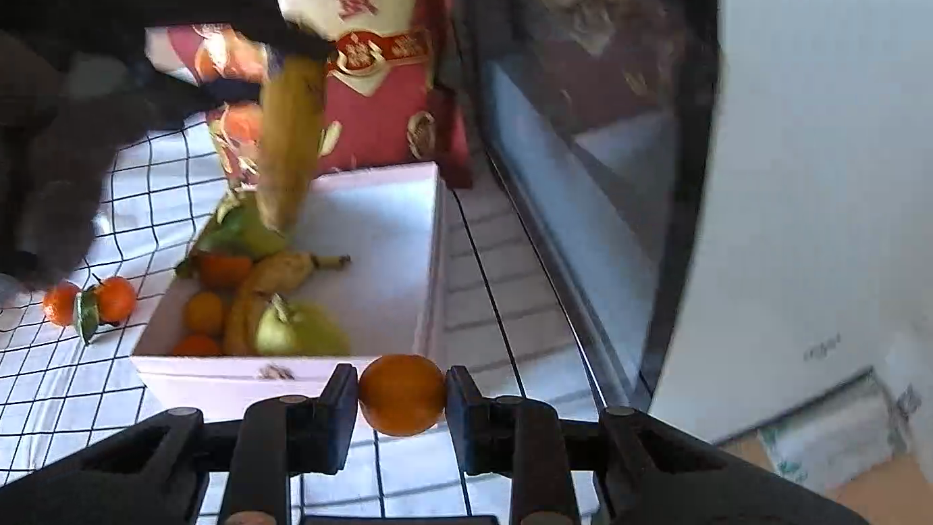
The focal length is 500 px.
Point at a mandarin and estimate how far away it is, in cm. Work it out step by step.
Pixel: (402, 394)
Endpoints: (402, 354), (402, 437)
Size in the image = 437 - 354 = 83 px
Real size ~ 2.1 cm
Depth = focal length * real size / size in the image = 500 * 2.1 / 83 = 12.7 cm
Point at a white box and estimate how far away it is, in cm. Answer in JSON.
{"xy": [393, 221], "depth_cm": 42.9}
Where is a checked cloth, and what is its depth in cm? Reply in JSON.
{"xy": [22, 397], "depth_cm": 37.4}
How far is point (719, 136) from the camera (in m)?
0.105
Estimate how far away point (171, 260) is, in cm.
49.6
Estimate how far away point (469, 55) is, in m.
0.420
